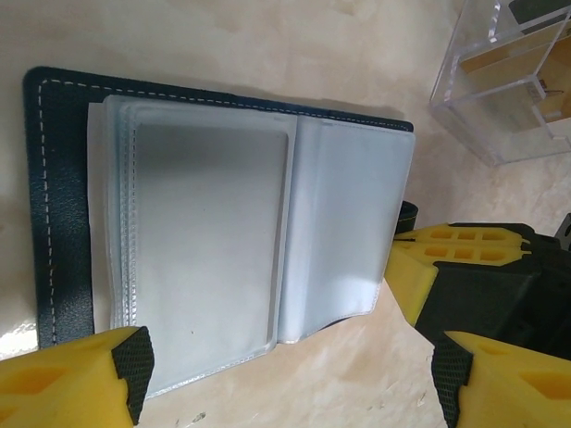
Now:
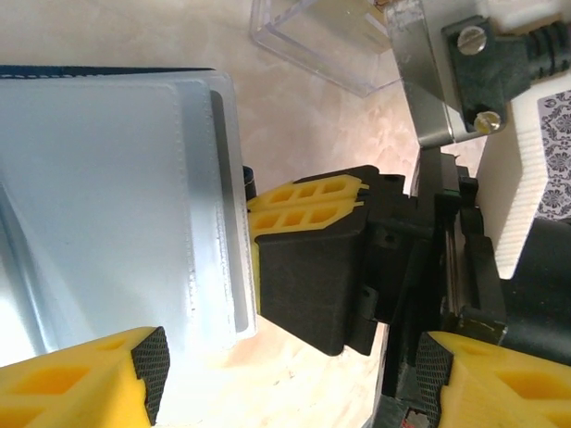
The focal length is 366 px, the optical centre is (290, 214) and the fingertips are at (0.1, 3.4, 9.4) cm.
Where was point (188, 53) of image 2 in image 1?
[389, 113]
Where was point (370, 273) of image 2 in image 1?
[526, 311]
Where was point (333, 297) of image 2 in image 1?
[494, 324]
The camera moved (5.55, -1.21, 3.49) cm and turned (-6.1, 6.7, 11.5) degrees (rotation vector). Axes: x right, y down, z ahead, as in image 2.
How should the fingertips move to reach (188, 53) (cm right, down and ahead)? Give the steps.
Same point in image 1: (389, 113)
Lens distortion: small
Without the rotation = (389, 113) rotated by (6.1, -6.7, -11.5) degrees = (321, 59)
Disparity in x = 321 - 188 = 133 px
Pixels from centre = 321 - 290 = 31 px
Depth = (focal length * move right - pixels from centre * move ahead) / disparity = (366 * 5.55 - 31 * 3.49) / 133 = (2031.3 - 108.19) / 133 = 1923.11 / 133 = 14.5 cm
Right of the camera = (x - centre x) * depth / focal length = (188 - 290) * 14.5 / 366 = -4.0 cm
Down from the camera = (y - centre y) * depth / focal length = (53 - 214) * 14.5 / 366 = -6.4 cm
Offset = (right, down, depth) - fingertips = (-4.0, -6.4, 14.5) - (0.1, 3.4, 9.4) = (-4.1, -9.8, 5.1) cm
Between the fingers? no
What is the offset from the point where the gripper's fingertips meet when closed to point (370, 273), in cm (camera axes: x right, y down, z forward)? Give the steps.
Same point in image 1: (526, 311)
Lens distortion: small
Without the rotation = (526, 311) rotated by (6.1, -6.7, -11.5) degrees = (476, 225)
Disparity in x = 476 - 370 = 106 px
Pixels from centre = 476 - 290 = 186 px
Depth = (focal length * move right - pixels from centre * move ahead) / disparity = (366 * 5.55 - 186 * 3.49) / 106 = (2031.3 - 649.14) / 106 = 1382.16 / 106 = 13.0 cm
Right of the camera = (x - centre x) * depth / focal length = (370 - 290) * 13.0 / 366 = 2.8 cm
Down from the camera = (y - centre y) * depth / focal length = (273 - 214) * 13.0 / 366 = 2.1 cm
Offset = (right, down, depth) - fingertips = (2.8, 2.1, 13.0) - (0.1, 3.4, 9.4) = (2.7, -1.3, 3.6) cm
Between the fingers? no
